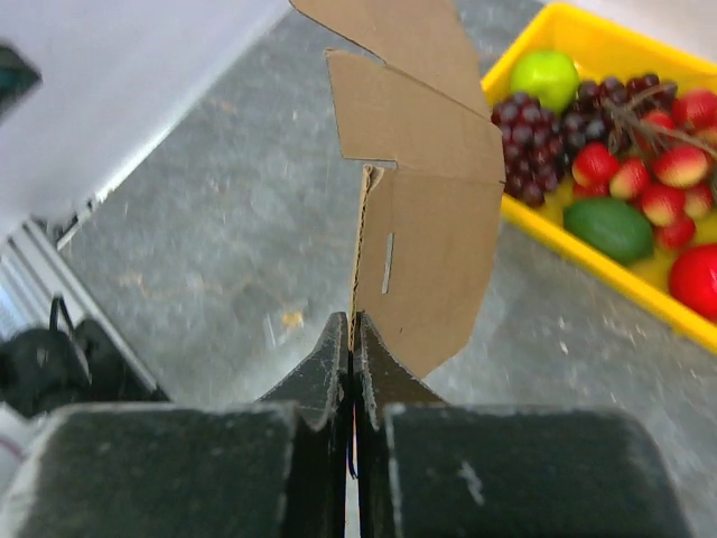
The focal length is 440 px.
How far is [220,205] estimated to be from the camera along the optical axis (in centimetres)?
59.7

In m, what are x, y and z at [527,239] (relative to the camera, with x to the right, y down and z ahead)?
(0.192, -0.034, 0.492)

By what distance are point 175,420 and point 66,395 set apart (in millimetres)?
500

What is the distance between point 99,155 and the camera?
0.670 metres

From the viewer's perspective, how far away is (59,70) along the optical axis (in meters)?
0.559

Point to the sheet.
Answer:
[421,168]

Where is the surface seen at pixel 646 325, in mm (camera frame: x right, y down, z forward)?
(295, 57, 441)

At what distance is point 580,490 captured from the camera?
30mm

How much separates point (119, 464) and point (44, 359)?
498 mm

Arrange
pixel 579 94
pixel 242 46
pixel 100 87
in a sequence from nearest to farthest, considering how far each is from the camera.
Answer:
pixel 579 94 → pixel 100 87 → pixel 242 46

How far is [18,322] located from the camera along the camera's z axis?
24.17 inches

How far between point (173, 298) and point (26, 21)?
36.3 cm

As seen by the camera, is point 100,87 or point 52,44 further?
point 100,87

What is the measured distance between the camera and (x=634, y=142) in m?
0.428

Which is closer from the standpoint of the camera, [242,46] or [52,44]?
[52,44]

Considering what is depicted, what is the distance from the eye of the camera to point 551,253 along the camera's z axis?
48.1 cm

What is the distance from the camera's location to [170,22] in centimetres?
61.5

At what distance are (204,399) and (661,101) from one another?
607 millimetres
